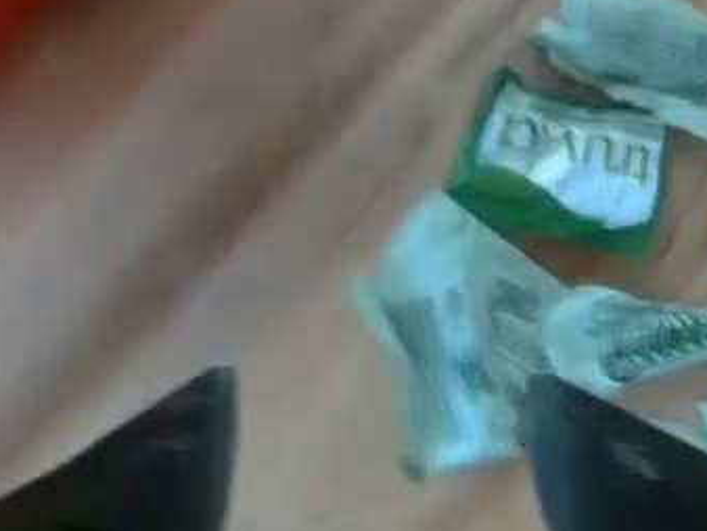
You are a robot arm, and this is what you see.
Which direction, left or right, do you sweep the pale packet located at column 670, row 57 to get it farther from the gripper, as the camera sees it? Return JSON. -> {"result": "right"}
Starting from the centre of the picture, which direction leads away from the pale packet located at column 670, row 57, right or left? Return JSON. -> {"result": "left"}
